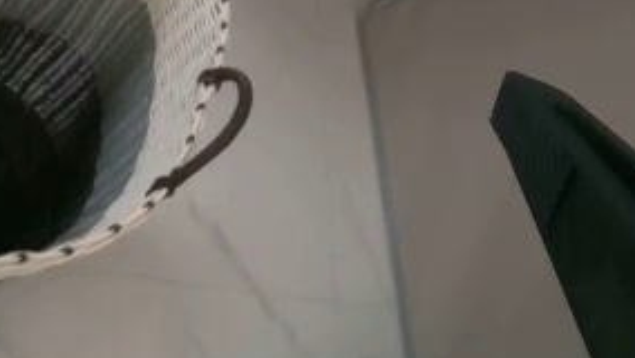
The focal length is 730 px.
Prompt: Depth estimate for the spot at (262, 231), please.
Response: It's 135.7 centimetres away.

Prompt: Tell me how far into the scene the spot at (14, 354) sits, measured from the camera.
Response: 102.3 centimetres, roughly.

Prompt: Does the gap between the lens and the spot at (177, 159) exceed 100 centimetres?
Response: No

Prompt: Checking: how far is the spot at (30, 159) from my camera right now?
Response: It's roughly 105.6 centimetres from the lens.

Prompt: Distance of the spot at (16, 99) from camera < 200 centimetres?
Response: Yes

